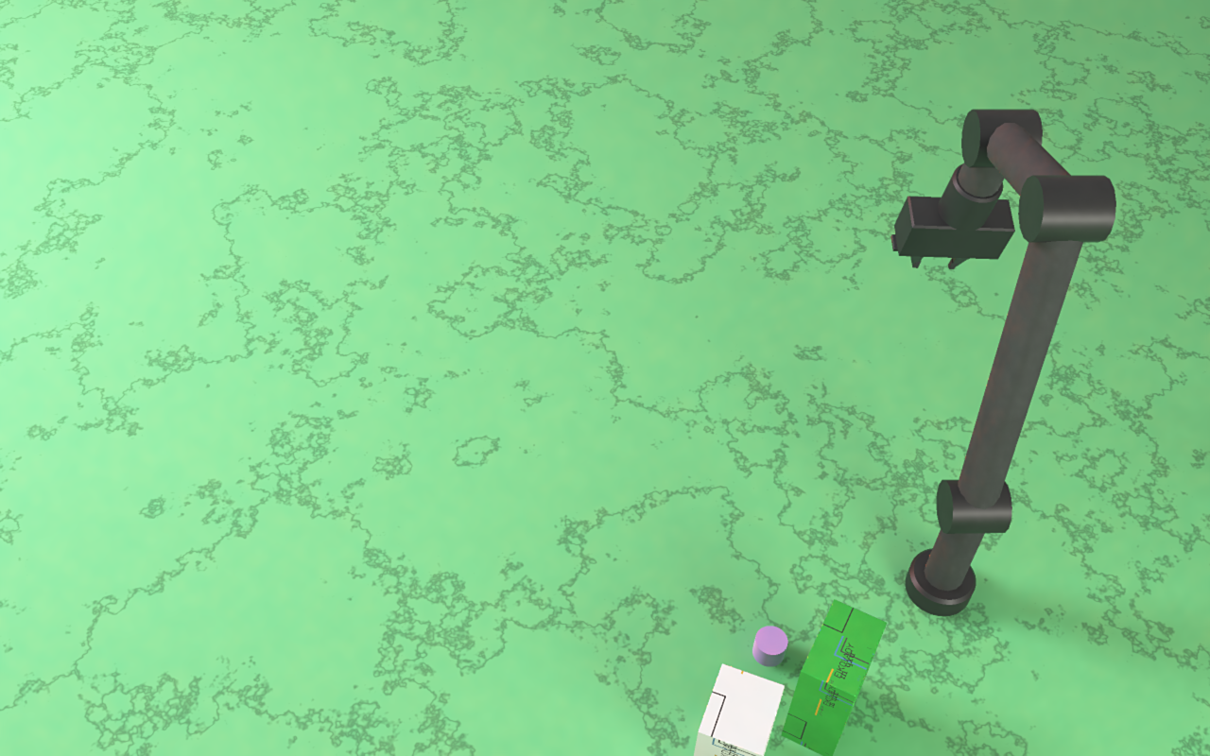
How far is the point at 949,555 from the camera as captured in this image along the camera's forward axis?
1.41 metres

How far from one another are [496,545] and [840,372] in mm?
543

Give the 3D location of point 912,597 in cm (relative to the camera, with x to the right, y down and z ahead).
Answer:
(36.6, 26.1, 147.9)

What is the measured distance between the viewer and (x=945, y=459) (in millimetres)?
1629

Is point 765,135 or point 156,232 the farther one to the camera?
point 765,135

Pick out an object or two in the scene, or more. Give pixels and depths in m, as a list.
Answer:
- box [832, 678]: 1.253 m

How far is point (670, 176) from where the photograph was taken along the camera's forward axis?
1985 mm

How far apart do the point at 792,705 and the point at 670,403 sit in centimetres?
49.2

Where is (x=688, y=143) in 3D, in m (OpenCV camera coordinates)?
(0.137, -0.385, 2.041)

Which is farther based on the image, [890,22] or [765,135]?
[890,22]

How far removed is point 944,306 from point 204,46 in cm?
133.8

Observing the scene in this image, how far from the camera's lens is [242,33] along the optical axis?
2207mm

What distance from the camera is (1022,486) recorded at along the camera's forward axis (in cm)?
160.4

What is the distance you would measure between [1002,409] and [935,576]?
0.28 meters

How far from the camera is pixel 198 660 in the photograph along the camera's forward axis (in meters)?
1.41

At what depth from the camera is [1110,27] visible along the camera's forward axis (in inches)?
90.25

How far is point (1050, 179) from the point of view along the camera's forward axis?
109.6 centimetres

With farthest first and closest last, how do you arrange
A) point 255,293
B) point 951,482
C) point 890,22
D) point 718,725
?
point 890,22 → point 255,293 → point 951,482 → point 718,725
